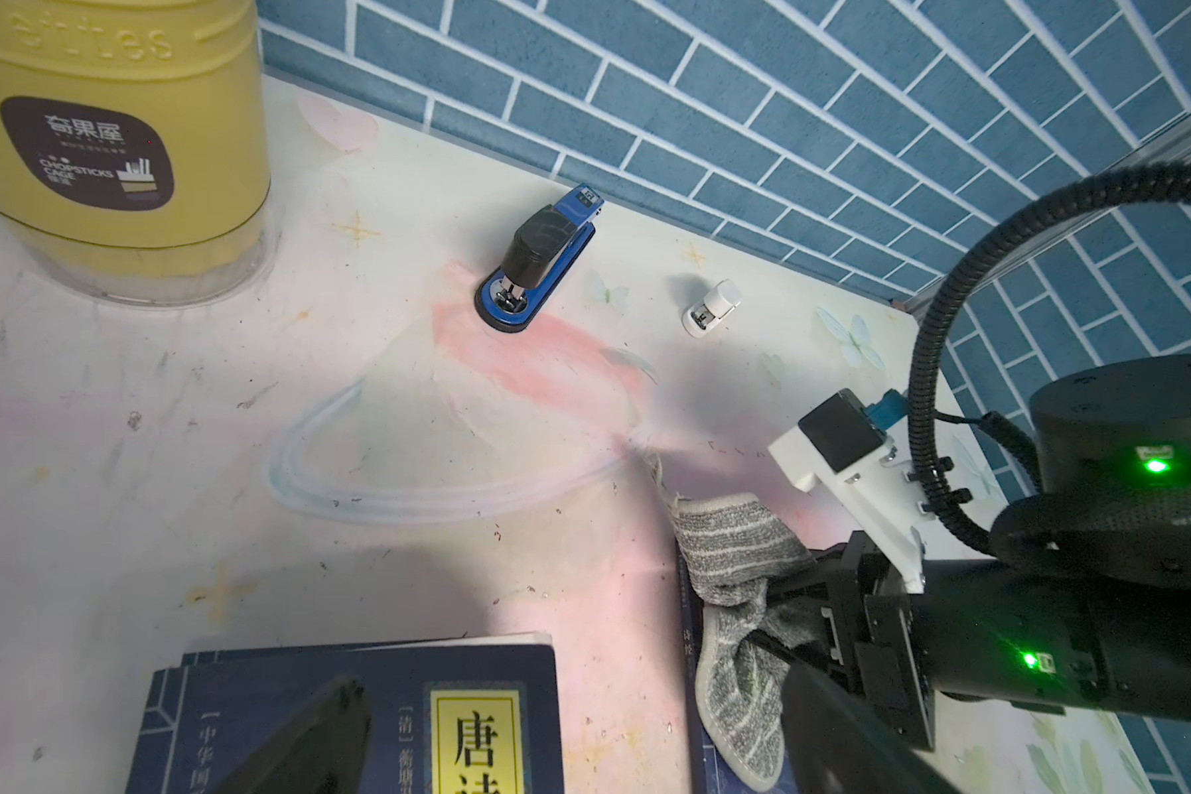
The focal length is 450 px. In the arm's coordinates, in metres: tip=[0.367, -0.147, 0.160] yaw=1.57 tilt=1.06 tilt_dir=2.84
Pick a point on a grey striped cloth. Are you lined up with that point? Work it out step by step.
Grey striped cloth: pixel (742, 548)
Going straight down, the gripper lands at: (484, 684)
Gap right in the image ≈ 0.144 m
Gap up in the image ≈ 0.061 m
Image right, in the arm's axes = (cos(yaw), sin(yaw)) = (cos(1.57), sin(1.57)) = (0.001, 1.000)
Image up, in the arm's axes = (-sin(yaw), cos(yaw)) = (-1.000, 0.001)
Move = gap right × image right + gap up × image up = 0.144 × (0.001, 1.000) + 0.061 × (-1.000, 0.001) = (-0.061, 0.144) m
Goal = tip + move = (0.367, -0.147) + (-0.061, 0.144) = (0.306, -0.003) m
Length of the move = √((-0.061)² + 0.144²) = 0.156 m
Lined up (within 0.02 m)? 0.156 ≥ 0.02, so no
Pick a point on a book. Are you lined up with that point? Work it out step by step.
Book: pixel (410, 717)
Going straight down, the gripper lands at: (484, 684)
Gap right in the image ≈ -0.020 m
Gap up in the image ≈ -0.009 m
Image right, in the arm's axes = (cos(yaw), sin(yaw)) = (cos(1.57), sin(1.57)) = (0.001, 1.000)
Image up, in the arm's axes = (-sin(yaw), cos(yaw)) = (-1.000, 0.001)
Move = gap right × image right + gap up × image up = -0.020 × (0.001, 1.000) + (-0.009) × (-1.000, 0.001) = (0.009, -0.020) m
Goal = tip + move = (0.367, -0.147) + (0.009, -0.020) = (0.376, -0.167) m
Length of the move = √(0.009² + (-0.020)²) = 0.022 m
Lined up (within 0.02 m)? 0.022 ≥ 0.02, so no
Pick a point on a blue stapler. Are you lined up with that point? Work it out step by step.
Blue stapler: pixel (551, 239)
Going straight down, the gripper lands at: (484, 684)
Gap right in the image ≈ 0.026 m
Gap up in the image ≈ 0.233 m
Image right, in the arm's axes = (cos(yaw), sin(yaw)) = (cos(1.57), sin(1.57)) = (0.001, 1.000)
Image up, in the arm's axes = (-sin(yaw), cos(yaw)) = (-1.000, 0.001)
Move = gap right × image right + gap up × image up = 0.026 × (0.001, 1.000) + 0.233 × (-1.000, 0.001) = (-0.233, 0.026) m
Goal = tip + move = (0.367, -0.147) + (-0.233, 0.026) = (0.134, -0.121) m
Length of the move = √((-0.233)² + 0.026²) = 0.234 m
Lined up (within 0.02 m)? 0.234 ≥ 0.02, so no
